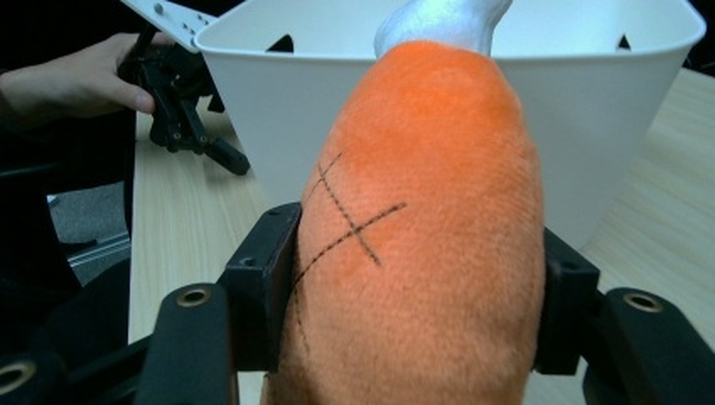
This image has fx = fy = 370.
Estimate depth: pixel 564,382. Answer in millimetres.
approx. 196 mm

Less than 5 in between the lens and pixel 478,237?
yes

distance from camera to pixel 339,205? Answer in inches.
approx. 2.9 in

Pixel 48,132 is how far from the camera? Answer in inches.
approx. 14.8 in

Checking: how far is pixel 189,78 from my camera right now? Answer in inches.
approx. 13.4 in

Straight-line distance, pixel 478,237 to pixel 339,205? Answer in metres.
approx. 0.027 m

